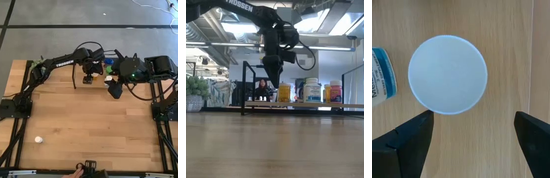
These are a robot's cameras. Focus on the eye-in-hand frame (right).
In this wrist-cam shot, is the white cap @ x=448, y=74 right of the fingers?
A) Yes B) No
B)
